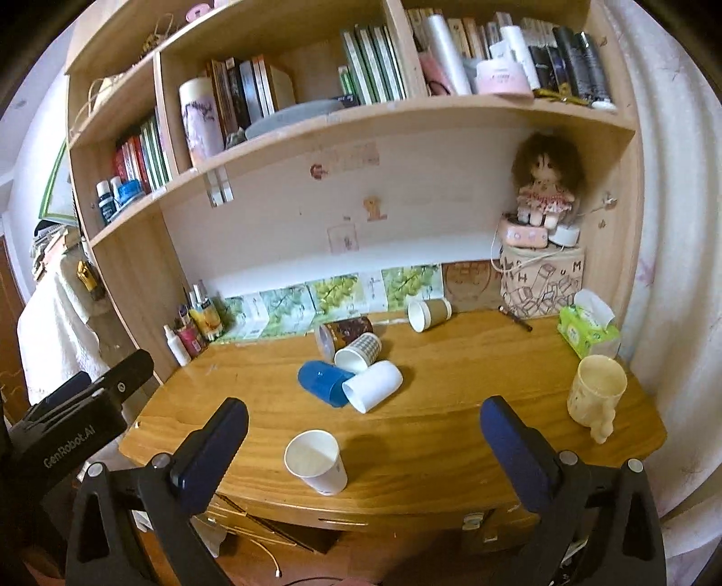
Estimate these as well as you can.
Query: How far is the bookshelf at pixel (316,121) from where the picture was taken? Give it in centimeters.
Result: Its depth is about 29.0 cm.
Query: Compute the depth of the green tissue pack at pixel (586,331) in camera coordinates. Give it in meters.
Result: Maybe 0.403 m.
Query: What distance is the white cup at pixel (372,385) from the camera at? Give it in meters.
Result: 0.450 m, roughly.
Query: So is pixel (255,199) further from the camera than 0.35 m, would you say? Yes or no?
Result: yes
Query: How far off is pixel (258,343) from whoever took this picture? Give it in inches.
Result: Approximately 28.8 in.
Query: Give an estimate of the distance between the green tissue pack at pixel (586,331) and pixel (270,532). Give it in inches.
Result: Straight line: 34.3 in.
